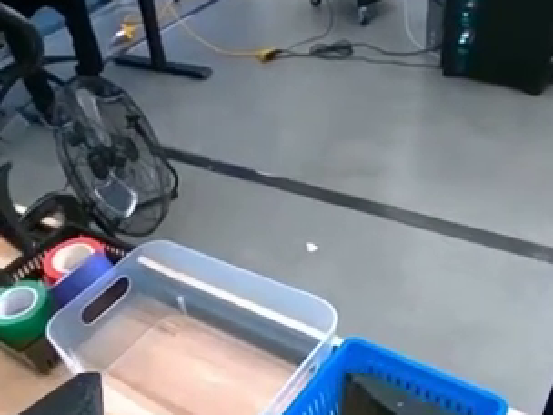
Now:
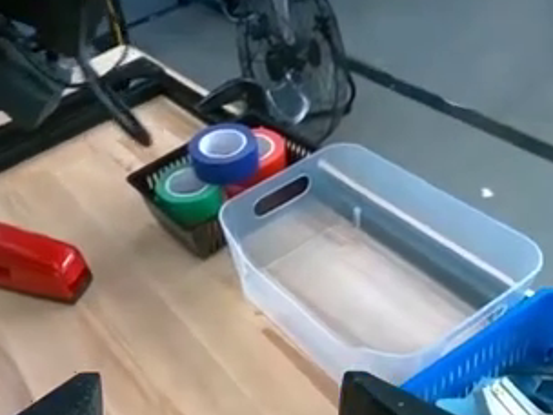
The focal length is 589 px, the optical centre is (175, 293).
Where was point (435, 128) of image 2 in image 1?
[254, 198]
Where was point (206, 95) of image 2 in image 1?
[24, 212]
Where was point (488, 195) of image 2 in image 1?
[313, 249]
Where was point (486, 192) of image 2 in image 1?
[310, 246]
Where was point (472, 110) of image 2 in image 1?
[281, 177]
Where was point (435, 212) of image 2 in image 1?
[245, 288]
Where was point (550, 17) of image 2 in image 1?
[324, 91]
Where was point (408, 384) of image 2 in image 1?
out of view
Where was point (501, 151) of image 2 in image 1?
[313, 209]
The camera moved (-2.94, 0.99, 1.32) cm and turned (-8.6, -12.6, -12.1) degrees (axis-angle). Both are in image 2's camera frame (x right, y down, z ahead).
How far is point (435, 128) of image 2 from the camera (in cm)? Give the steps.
Same point in image 1: (254, 198)
Lens distortion: small
Corrected for the turn = (254, 198) rotated by (8.6, 12.6, 12.1) degrees = (427, 131)
Shift in x = 427 - 435 = -8 px, too small to triangulate
Estimated depth ≈ 207.1 cm
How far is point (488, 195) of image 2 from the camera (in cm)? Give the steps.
Same point in image 1: (313, 249)
Lens distortion: small
Corrected for the turn = (313, 249) rotated by (8.6, 12.6, 12.1) degrees = (480, 199)
Shift in x = 480 - 488 = -8 px, too small to triangulate
Estimated depth ≈ 178.3 cm
